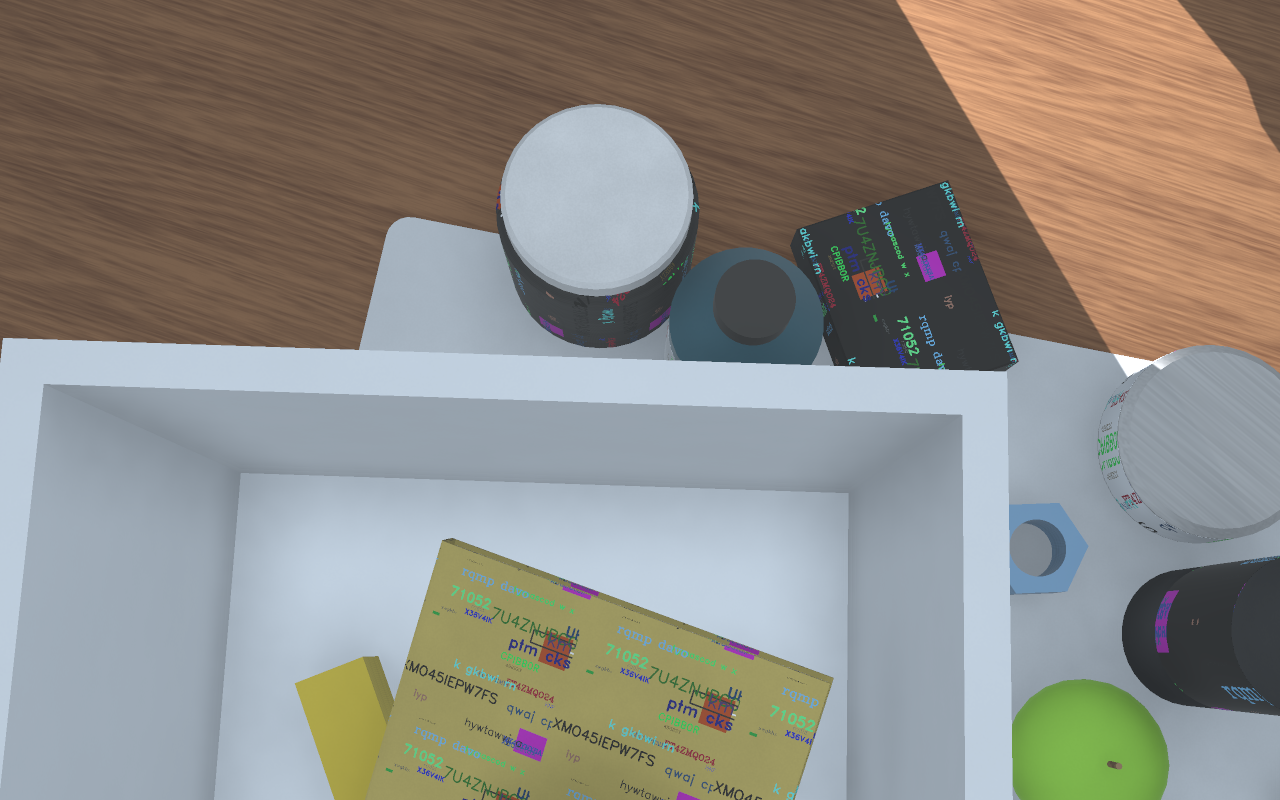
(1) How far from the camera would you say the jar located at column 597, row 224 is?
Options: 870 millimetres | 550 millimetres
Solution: 550 millimetres
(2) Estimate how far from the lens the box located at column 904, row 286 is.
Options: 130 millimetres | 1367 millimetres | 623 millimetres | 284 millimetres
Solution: 623 millimetres
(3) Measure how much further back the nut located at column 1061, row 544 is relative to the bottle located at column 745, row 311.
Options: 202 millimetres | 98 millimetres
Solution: 98 millimetres
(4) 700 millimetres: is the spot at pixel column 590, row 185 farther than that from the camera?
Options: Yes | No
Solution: No
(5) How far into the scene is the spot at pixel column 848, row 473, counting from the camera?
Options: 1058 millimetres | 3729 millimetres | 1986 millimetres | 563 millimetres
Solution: 563 millimetres
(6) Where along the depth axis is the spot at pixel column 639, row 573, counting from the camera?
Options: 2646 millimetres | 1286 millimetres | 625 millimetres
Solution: 625 millimetres
